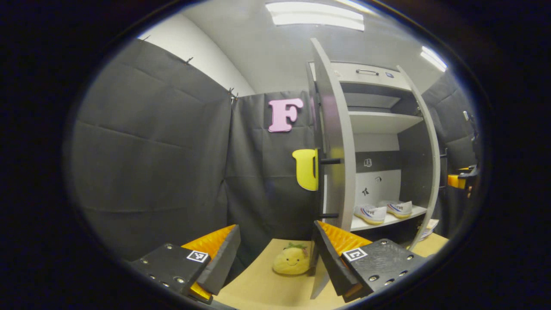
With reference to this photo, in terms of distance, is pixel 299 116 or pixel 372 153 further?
pixel 299 116

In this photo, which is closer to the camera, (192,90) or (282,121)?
(192,90)

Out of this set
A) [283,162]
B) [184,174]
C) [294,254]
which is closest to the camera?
[294,254]

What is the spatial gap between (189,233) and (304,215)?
893 millimetres

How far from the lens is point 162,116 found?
0.607 meters

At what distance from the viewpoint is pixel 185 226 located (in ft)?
2.177

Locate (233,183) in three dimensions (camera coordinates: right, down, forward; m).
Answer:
(-0.367, 0.270, 1.150)

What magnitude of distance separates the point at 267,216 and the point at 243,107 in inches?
47.53

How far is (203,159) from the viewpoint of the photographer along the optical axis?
3.154ft

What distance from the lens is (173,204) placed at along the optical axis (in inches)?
25.06

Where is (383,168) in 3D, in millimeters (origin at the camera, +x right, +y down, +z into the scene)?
(650, 88, 636)

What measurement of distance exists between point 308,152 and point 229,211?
35.11 inches

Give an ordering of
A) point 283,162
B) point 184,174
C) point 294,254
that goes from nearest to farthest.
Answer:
point 294,254 < point 184,174 < point 283,162

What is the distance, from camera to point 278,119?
124.3cm

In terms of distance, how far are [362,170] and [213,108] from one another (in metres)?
1.282

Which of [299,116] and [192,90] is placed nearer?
[192,90]

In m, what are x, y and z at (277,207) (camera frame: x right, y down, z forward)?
(0.014, 0.481, 1.059)

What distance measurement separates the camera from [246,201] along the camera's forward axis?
3.618 ft

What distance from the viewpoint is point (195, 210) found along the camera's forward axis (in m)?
0.788

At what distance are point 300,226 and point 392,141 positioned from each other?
0.987 meters

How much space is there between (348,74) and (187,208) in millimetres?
1284

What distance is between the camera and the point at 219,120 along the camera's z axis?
1.169 metres

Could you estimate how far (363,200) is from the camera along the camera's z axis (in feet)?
2.130
